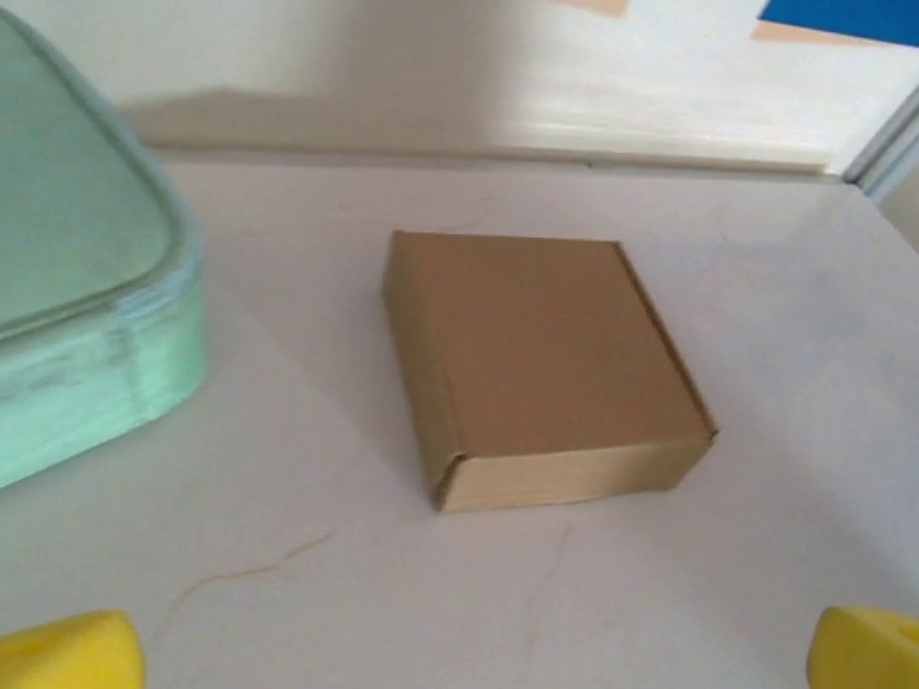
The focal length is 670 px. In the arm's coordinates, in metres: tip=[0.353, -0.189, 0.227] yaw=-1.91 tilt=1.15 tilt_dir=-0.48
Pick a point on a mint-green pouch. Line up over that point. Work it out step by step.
Mint-green pouch: pixel (63, 338)
Going straight down, the gripper lands: below the picture
Offset right in the picture ≈ -0.122 m
Offset up in the picture ≈ 0.144 m
Picture right, in the arm's axes = (cos(yaw), sin(yaw)) = (cos(-1.91), sin(-1.91)) = (-0.333, -0.943)
Picture up, in the arm's axes = (-sin(yaw), cos(yaw)) = (0.943, -0.333)
Move = offset right · picture right + offset up · picture up = -0.122 · (-0.333, -0.943) + 0.144 · (0.943, -0.333) = (0.176, 0.067) m
Goal = tip + move = (0.353, -0.189) + (0.176, 0.067) = (0.529, -0.122) m
Distance to move = √(0.176² + 0.067²) = 0.188 m
Lined up to begin with (within 0.02 m)? 0.188 ≥ 0.02, so no
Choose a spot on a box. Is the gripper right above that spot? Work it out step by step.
Box: pixel (551, 387)
Going straight down, the gripper lands: below the picture
Offset right in the picture ≈ 0.092 m
Offset up in the picture ≈ 0.190 m
Picture right, in the arm's axes = (cos(yaw), sin(yaw)) = (cos(-1.91), sin(-1.91)) = (-0.333, -0.943)
Picture up, in the arm's axes = (-sin(yaw), cos(yaw)) = (0.943, -0.333)
Move = offset right · picture right + offset up · picture up = 0.092 · (-0.333, -0.943) + 0.190 · (0.943, -0.333) = (0.149, -0.150) m
Goal = tip + move = (0.353, -0.189) + (0.149, -0.150) = (0.502, -0.339) m
Distance to move = √(0.149² + (-0.150)²) = 0.211 m
Lined up (within 0.02 m)? 0.211 ≥ 0.02, so no
